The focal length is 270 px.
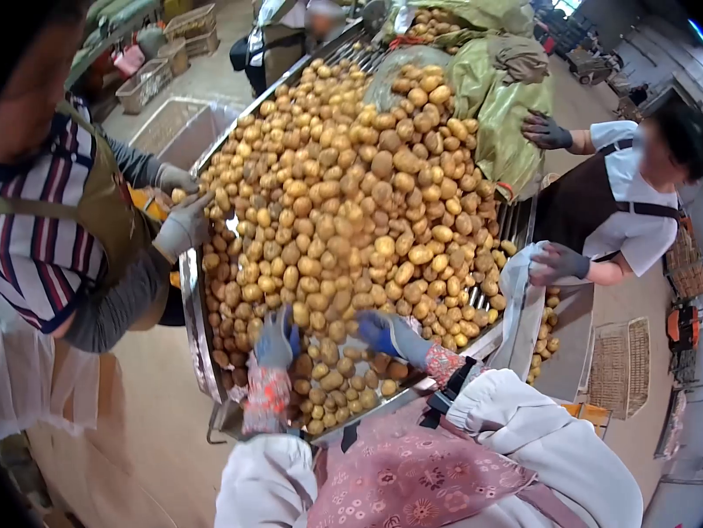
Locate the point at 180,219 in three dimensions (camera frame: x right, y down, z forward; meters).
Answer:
(-0.321, -0.087, 0.426)

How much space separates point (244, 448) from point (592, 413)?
1.380 meters

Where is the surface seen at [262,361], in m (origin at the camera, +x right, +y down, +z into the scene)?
(-0.172, 0.181, 0.467)

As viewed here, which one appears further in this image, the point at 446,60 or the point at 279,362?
the point at 446,60

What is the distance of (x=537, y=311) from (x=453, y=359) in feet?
1.159

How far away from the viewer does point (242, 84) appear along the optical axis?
1.769 meters

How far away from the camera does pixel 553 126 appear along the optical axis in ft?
1.627

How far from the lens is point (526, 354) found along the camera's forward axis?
0.536 meters

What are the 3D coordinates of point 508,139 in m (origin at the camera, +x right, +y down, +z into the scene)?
(0.394, -0.327, 0.555)

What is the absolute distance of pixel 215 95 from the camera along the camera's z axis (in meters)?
1.778

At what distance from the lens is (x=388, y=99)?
58.0cm

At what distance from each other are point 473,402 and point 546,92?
819 millimetres

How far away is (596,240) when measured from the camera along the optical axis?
568mm

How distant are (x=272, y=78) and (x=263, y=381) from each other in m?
1.037

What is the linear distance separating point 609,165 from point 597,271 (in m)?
0.307

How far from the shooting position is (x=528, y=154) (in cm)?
53.8

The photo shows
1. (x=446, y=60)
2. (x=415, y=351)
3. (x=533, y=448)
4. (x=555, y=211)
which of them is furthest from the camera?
(x=555, y=211)

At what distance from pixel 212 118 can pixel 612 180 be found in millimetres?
1472

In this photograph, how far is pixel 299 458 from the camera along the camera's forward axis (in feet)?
1.065

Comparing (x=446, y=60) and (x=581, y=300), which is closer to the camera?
(x=446, y=60)

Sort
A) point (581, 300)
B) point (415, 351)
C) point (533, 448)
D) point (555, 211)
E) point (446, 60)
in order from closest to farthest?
point (533, 448), point (415, 351), point (446, 60), point (555, 211), point (581, 300)

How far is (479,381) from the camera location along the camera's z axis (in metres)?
0.353

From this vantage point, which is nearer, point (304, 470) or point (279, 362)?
point (304, 470)
